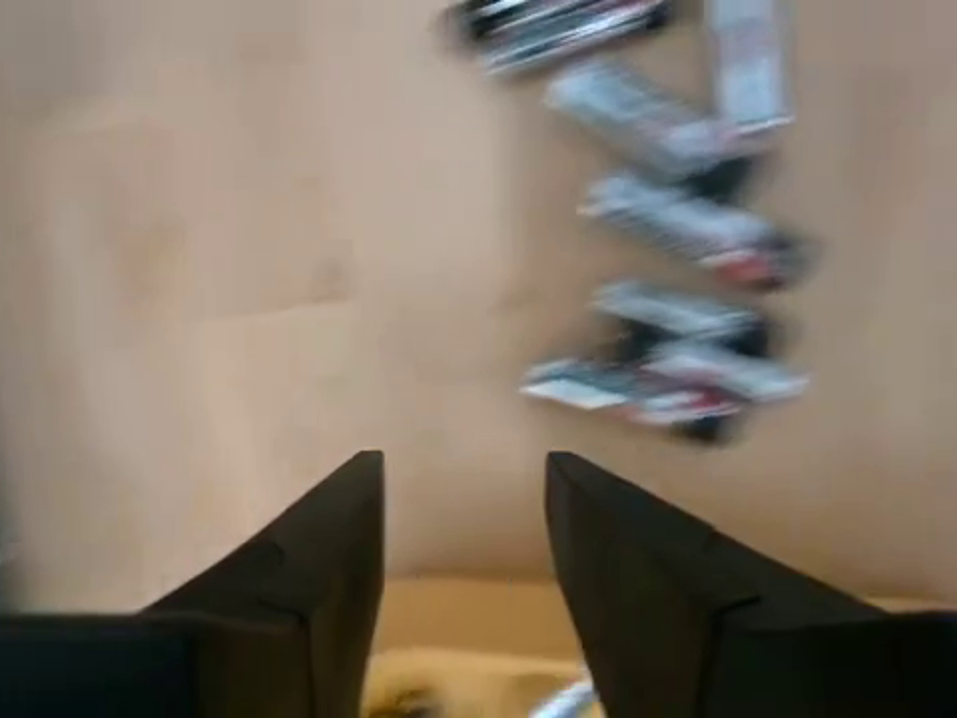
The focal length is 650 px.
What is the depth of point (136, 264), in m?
0.190
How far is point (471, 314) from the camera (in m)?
0.172
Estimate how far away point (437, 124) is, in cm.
16.5
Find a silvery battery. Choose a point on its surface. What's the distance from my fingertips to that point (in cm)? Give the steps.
Where the fingertips would meet: pixel (482, 478), depth ≈ 11.0 cm
Silvery battery: pixel (760, 108), depth ≈ 14.5 cm
Forward = object depth - fingertip depth = 14.5 - 11.0 = 3.5 cm
Right of the fingertips ≈ 6.7 cm
Down from the fingertips ≈ -7.7 cm
Straight-line distance = √(forward² + right² + down²) = √(3.5² + 6.7² + (-7.7)²) = 10.8 cm
